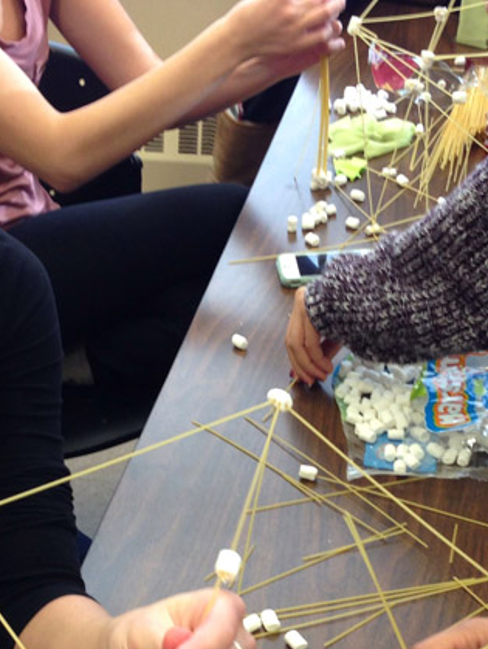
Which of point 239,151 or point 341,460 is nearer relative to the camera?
point 341,460

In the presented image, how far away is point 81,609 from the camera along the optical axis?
94cm

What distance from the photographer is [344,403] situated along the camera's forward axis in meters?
1.17

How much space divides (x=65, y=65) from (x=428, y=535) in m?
1.36

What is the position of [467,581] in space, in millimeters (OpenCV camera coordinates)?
(201, 231, 959)

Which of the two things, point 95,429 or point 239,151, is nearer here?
point 95,429

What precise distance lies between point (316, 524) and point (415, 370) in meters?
0.28

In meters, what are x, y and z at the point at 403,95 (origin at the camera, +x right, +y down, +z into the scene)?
(0.25, -0.35, 1.75)

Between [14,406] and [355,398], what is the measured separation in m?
0.36

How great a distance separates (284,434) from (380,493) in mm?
128

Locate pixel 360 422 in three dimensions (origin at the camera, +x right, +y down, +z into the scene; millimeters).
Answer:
(123, 103, 1145)

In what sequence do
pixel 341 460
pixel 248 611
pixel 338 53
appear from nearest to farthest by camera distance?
pixel 248 611
pixel 341 460
pixel 338 53

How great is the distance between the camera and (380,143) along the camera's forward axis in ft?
5.46

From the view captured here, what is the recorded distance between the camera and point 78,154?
1700 mm

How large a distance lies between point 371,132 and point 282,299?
0.44 meters

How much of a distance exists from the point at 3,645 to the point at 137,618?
296 mm

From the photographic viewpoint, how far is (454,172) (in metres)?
1.61

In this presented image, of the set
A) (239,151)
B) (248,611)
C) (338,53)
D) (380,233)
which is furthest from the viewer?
(239,151)

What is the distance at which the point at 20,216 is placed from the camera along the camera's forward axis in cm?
182

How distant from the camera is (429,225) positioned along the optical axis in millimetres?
1122

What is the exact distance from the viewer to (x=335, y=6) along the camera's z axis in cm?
162

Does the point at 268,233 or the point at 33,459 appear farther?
the point at 268,233

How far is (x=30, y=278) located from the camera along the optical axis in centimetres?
117
